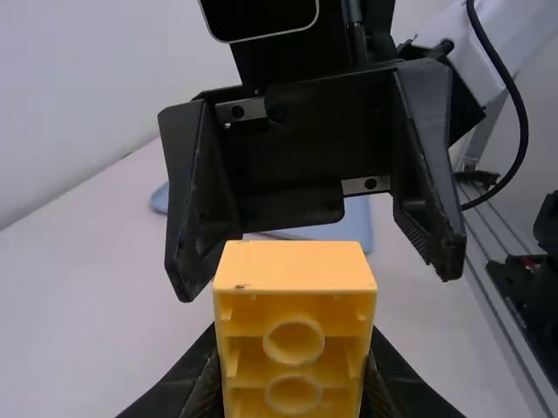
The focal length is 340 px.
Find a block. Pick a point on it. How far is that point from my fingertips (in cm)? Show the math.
Where the fingertips would meet: at (288, 335), depth ≈ 9.5 cm
Block: at (295, 300), depth ≈ 6.4 cm
Ahead = object depth - fingertip depth = 6.4 - 9.5 = -3.1 cm
Right of the fingertips ≈ 0.1 cm
Down from the fingertips ≈ -1.8 cm
Straight-line distance = √(ahead² + right² + down²) = √((-3.1)² + 0.1² + (-1.8)²) = 3.6 cm
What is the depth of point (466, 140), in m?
0.842
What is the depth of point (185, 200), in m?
0.101
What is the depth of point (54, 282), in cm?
39.7
